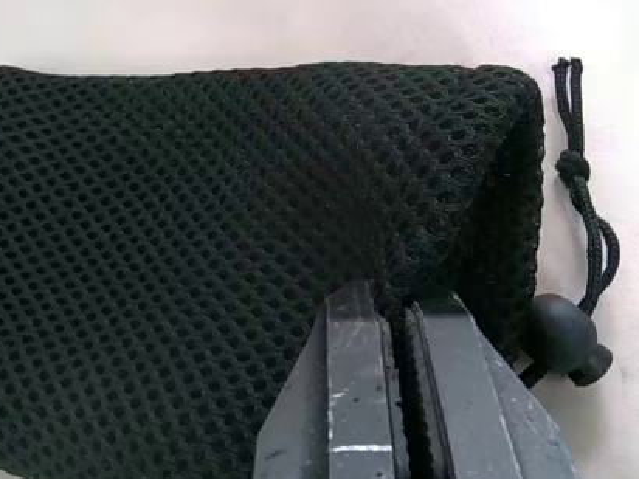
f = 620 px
Tell me the distance from the camera to the black drawstring pouch at (186, 279). Round it.

4 inches

Please report the distance between the lens and pixel (31, 473). Round it.

4 inches

How much farther from the viewer is pixel (14, 95) than pixel (402, 172)? Round it.

2 inches

Say how far pixel (31, 473) is from pixel (503, 132). Round it.

4 inches

Let me check the distance from pixel (376, 222) to pixel (244, 268). Round it.

1 inch

How far do you reckon pixel (14, 95) is from the black drawstring pouch at (186, 279)? Round it.

3 inches

